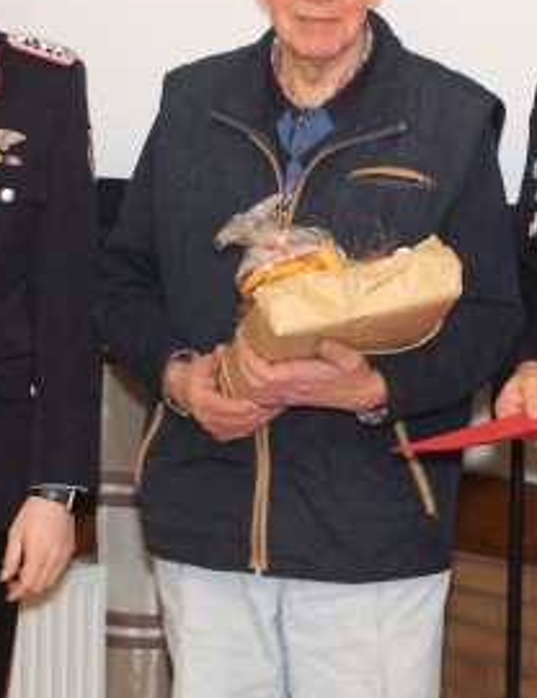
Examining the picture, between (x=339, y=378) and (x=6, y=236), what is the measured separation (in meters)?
0.58

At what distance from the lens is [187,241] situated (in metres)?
3.18

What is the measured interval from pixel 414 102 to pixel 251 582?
2.23ft

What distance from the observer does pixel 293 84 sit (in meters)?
3.16

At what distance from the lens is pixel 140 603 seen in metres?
4.25

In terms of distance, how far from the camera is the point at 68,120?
3.31 m

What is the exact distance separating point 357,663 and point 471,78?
86 centimetres

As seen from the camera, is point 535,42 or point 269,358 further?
point 535,42

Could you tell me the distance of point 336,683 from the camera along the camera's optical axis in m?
3.13

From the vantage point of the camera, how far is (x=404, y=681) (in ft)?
10.3

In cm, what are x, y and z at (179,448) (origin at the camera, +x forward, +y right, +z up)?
(319, -12, -13)

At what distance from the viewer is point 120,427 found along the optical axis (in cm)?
423

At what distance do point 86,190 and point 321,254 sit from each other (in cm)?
59

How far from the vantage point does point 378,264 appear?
279cm

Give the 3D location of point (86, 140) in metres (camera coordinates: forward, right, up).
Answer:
(3.32, -0.26, 0.29)

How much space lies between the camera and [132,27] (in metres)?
4.14

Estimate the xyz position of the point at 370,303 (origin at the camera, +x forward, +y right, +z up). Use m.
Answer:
(2.78, 0.12, 0.05)

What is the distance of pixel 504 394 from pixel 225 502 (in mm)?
399

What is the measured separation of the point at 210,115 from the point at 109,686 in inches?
57.1
